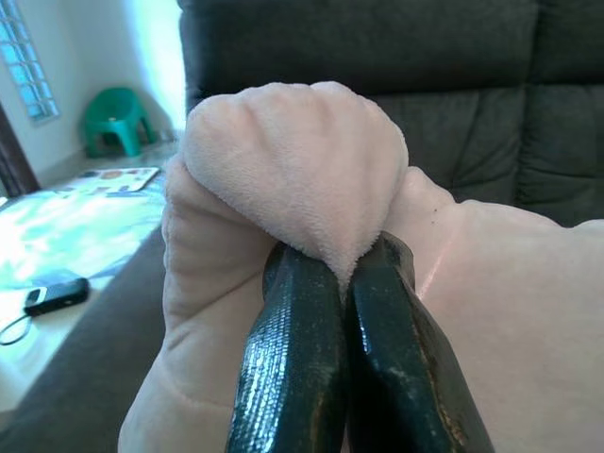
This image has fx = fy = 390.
Which has the larger distance to the camera, the spot at (507, 260) or the spot at (227, 118)?
the spot at (507, 260)
From the camera's point of view, which is nearer: the spot at (372, 155) or the spot at (487, 120)?
the spot at (372, 155)
Estimate how far the spot at (375, 240) lies from the spot at (487, 120) in the physical scene. Answer in millimeters.
802 mm
Give me the direct distance from the spot at (372, 155) to the spot at (227, 118). Answer in millimeters.
37 mm
How far from the camera would you say the spot at (277, 169) is (millimeters)?
84 mm
How far is the spot at (507, 260) away from the spot at (325, 109) (millimeters)?
74 mm
How much distance separates the camera from the spot at (375, 240) (millimeters)?
82 mm
